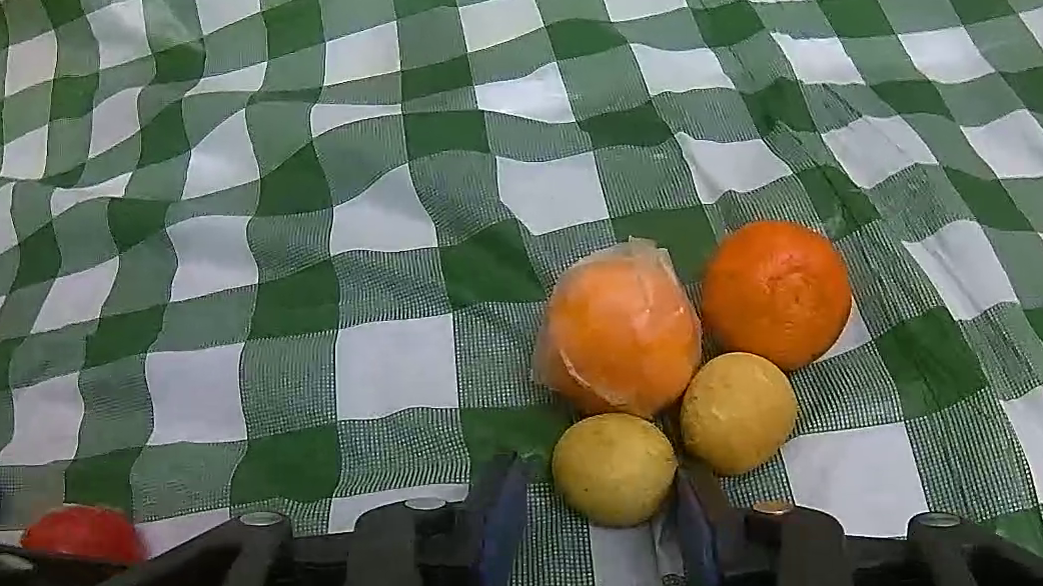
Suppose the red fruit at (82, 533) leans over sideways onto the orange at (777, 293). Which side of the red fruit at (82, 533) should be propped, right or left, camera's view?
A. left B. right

B

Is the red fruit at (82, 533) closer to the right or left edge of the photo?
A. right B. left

B

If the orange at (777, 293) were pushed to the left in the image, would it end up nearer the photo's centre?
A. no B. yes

B

